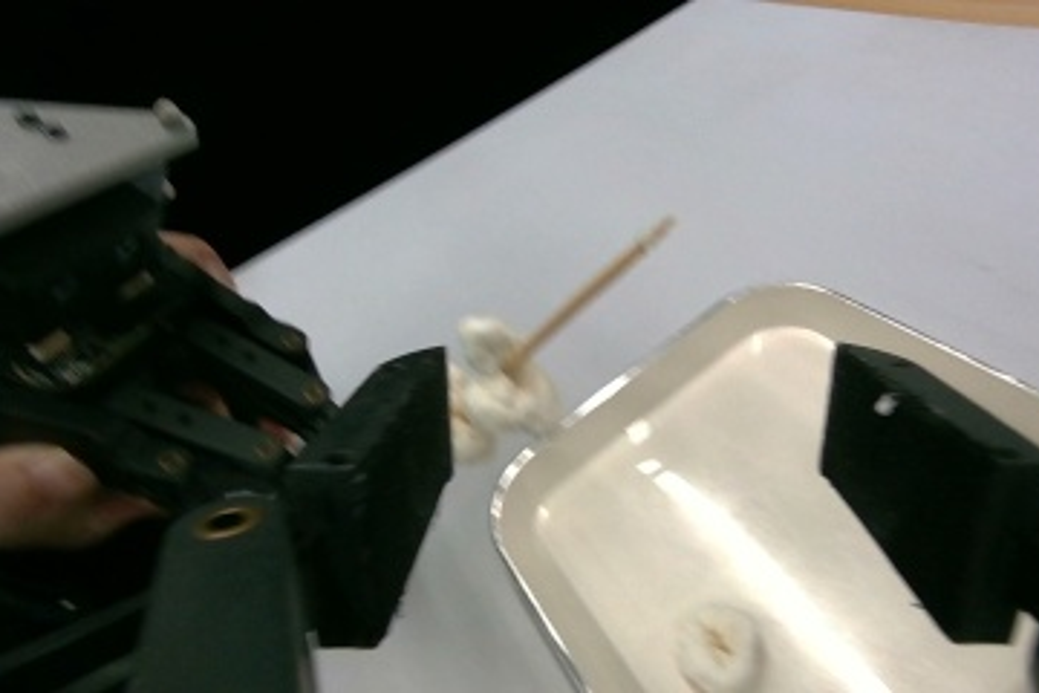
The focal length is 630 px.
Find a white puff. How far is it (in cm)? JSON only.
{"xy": [714, 628], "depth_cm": 17.1}
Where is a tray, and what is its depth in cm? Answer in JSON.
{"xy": [668, 512], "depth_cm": 21.1}
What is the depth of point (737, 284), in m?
0.280
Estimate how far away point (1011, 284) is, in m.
0.230
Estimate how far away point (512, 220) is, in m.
0.387
